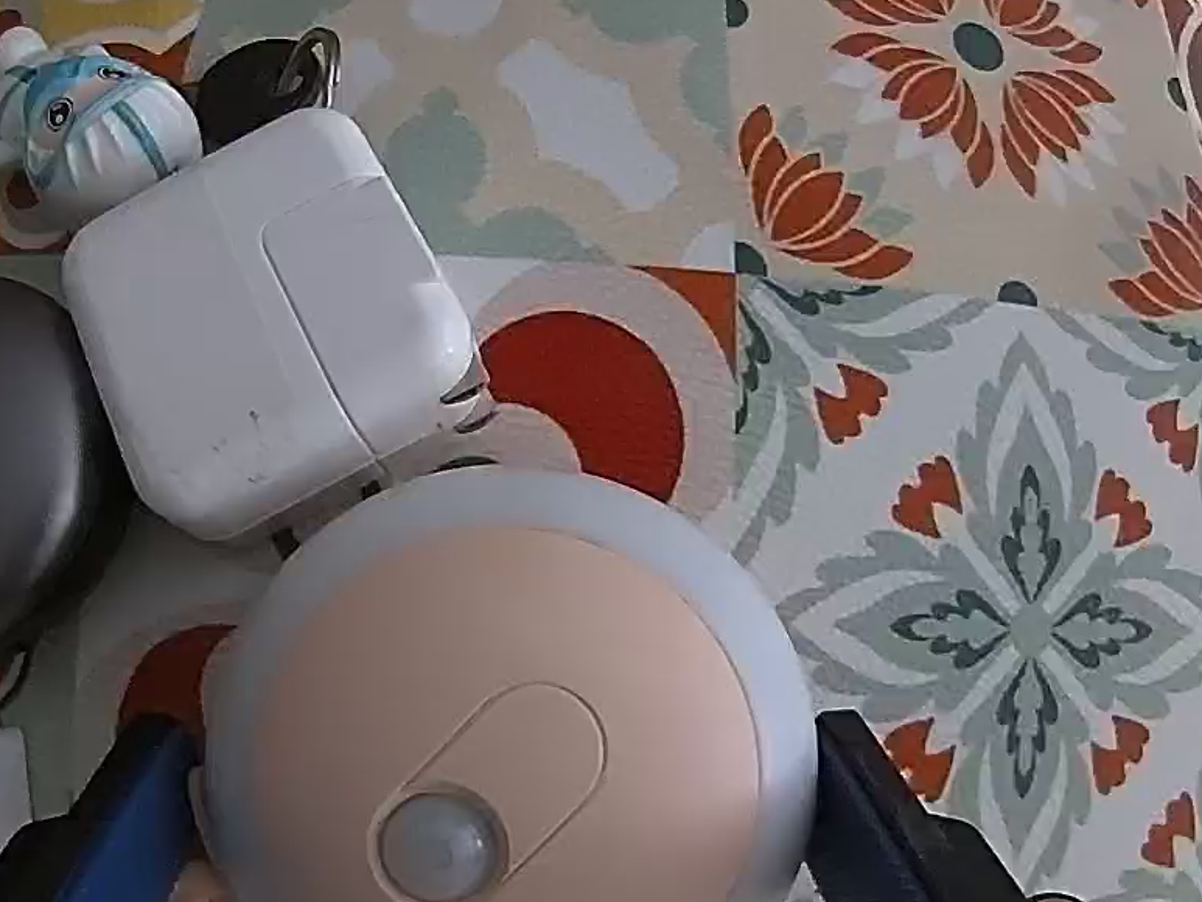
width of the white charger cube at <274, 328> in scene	4 cm
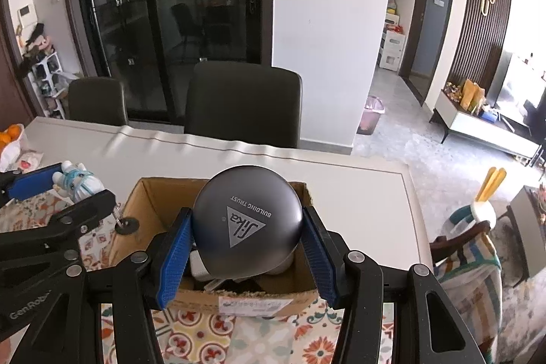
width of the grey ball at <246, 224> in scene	5 cm
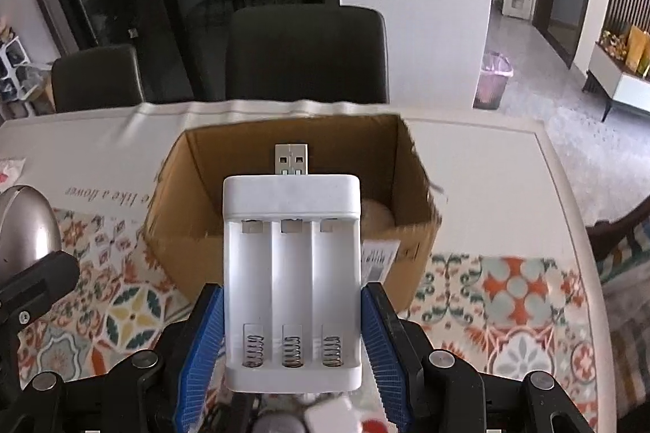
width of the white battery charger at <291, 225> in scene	5 cm
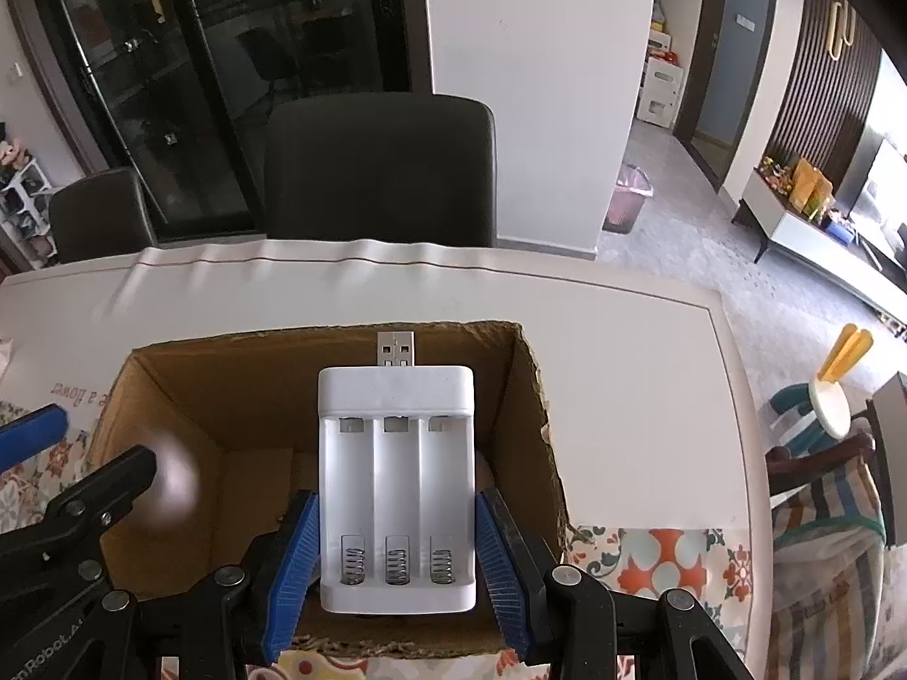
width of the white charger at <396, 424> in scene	5 cm
